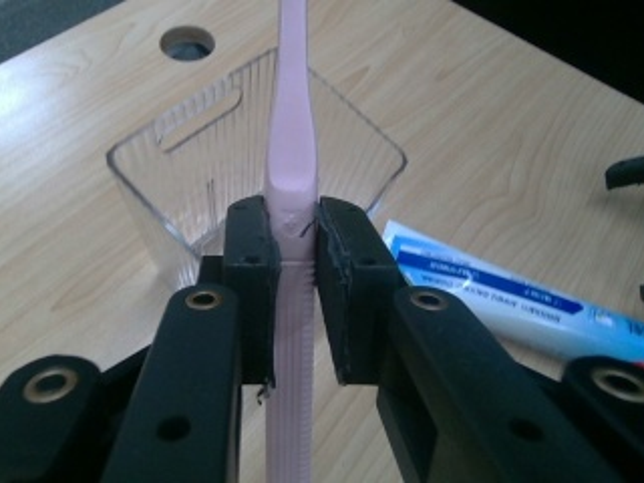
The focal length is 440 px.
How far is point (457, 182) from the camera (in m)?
0.338
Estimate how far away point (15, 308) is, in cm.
26.4
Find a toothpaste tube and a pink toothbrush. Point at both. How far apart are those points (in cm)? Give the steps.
Toothpaste tube: pixel (532, 314), depth: about 25.6 cm
Pink toothbrush: pixel (290, 155), depth: about 9.9 cm
Offset across the image: about 16.5 cm
Depth offset = 25.6 - 9.9 = 15.7 cm
Total distance = sqrt(offset across the image^2 + depth offset^2) = sqrt(16.5^2 + 15.7^2) = 22.8 cm
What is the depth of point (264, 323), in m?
0.082
